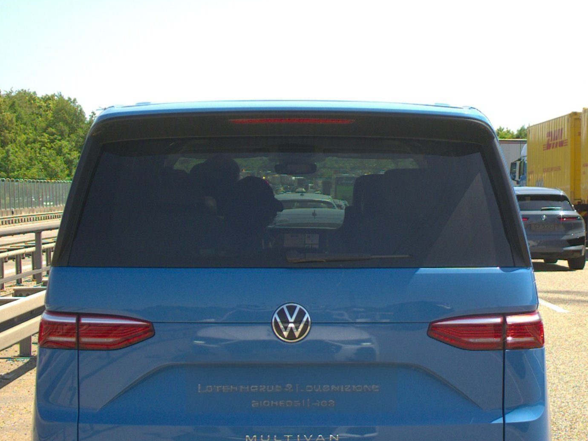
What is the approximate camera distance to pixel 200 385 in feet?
15.9

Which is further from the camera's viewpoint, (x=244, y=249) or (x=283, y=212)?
(x=283, y=212)

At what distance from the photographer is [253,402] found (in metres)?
4.82

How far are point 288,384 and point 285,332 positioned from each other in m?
0.19

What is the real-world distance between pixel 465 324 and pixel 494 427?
0.38 m

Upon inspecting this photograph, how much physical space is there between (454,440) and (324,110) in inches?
51.2

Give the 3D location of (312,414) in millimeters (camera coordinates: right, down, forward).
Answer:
(62, 645, 4891)

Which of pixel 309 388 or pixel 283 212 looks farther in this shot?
pixel 283 212

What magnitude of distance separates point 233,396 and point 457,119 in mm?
1233

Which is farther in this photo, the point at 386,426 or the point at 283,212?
the point at 283,212

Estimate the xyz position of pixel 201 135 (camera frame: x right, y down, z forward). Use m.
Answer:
(-0.31, -0.28, 4.88)

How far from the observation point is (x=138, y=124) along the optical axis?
4.89 m

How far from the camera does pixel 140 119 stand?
16.4 feet

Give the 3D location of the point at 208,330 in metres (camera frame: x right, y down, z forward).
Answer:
(-0.28, 0.36, 4.81)

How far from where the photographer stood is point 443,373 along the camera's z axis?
4.77 meters

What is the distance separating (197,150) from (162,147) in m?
0.12

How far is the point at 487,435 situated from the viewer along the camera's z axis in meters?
4.80

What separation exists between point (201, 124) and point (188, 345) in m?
0.73

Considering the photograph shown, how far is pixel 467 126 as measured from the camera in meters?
4.83

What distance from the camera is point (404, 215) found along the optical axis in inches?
196

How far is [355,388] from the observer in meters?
4.88
